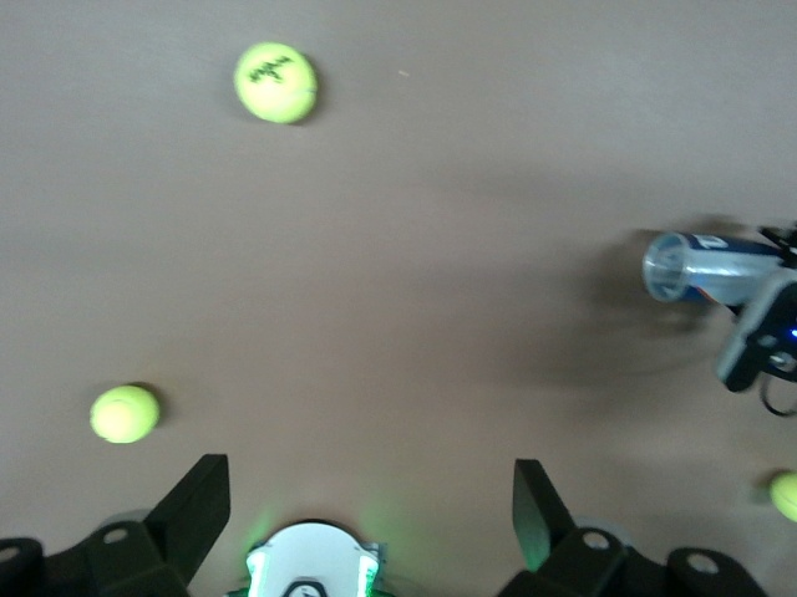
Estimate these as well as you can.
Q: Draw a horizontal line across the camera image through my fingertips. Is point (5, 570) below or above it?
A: below
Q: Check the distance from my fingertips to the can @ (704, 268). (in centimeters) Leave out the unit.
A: 43.6
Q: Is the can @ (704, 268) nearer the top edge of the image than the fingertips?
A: yes
